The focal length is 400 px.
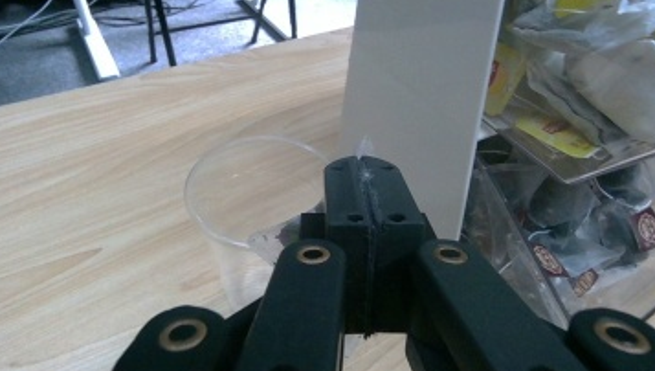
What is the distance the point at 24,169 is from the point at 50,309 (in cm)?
12.9

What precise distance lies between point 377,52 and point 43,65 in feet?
5.324

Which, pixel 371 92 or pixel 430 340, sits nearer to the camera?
pixel 430 340

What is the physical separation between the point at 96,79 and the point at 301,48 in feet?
3.950

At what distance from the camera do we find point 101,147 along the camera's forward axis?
31.9cm

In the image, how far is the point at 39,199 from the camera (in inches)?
10.96

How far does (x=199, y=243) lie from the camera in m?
0.266

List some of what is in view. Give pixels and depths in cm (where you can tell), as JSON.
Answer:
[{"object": "clear plastic cup", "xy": [243, 197]}, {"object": "box", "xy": [422, 76], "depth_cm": 17.8}]

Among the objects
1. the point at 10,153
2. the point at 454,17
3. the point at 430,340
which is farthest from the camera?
the point at 10,153

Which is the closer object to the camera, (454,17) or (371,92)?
(454,17)

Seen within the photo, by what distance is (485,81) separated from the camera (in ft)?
0.494

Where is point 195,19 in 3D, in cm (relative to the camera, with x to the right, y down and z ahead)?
(-55.3, -69.4, 163.8)

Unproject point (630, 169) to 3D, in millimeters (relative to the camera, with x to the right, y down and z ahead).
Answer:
(164, -9, 216)

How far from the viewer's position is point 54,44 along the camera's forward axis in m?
1.486

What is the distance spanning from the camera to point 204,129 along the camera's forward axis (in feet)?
1.138

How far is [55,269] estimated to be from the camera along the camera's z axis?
243 mm

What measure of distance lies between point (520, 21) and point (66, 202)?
0.974ft

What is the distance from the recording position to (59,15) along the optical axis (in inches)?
63.20
